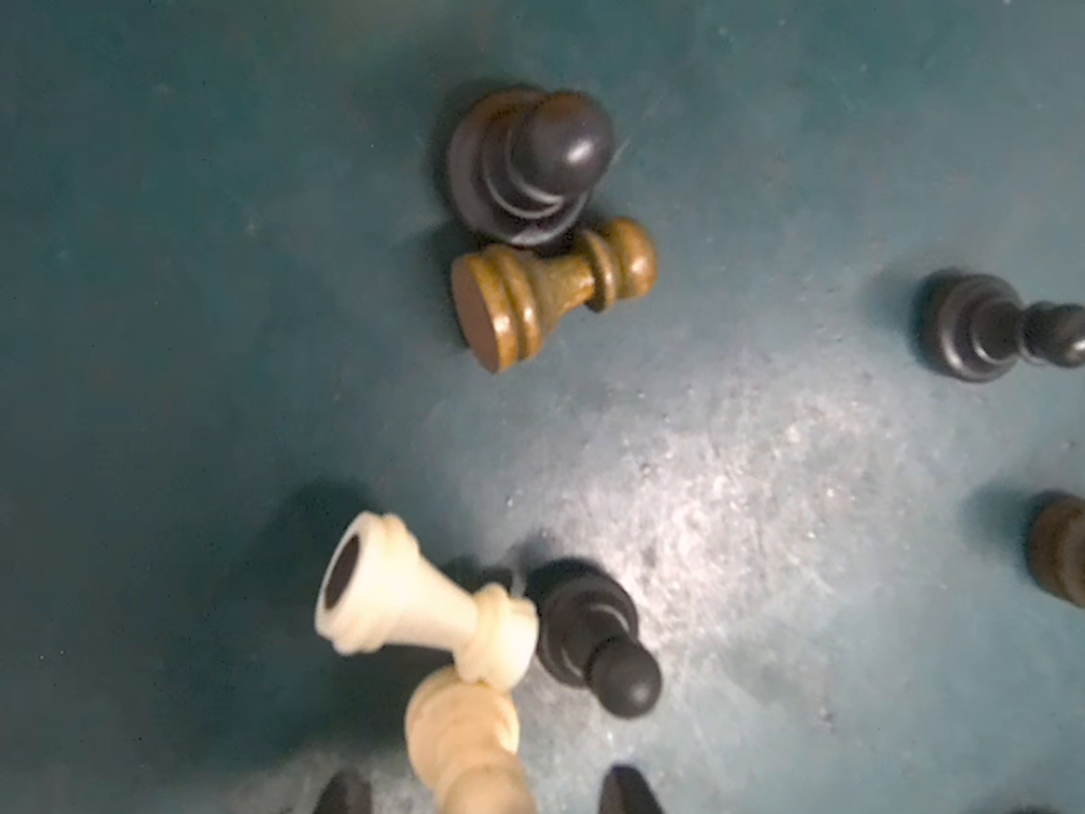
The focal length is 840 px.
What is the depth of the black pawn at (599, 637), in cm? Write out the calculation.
True size ≈ 1.5 cm
Endpoints: (541, 660), (638, 623)
Apparent size = √((638 - 541)² + (660 - 623)²) = 104 px
Distance = focal length · true size / apparent size = 840 · 1.5 / 104 = 12.1 cm
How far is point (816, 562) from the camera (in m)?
0.129
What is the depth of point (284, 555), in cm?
11.6
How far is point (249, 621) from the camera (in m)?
0.116
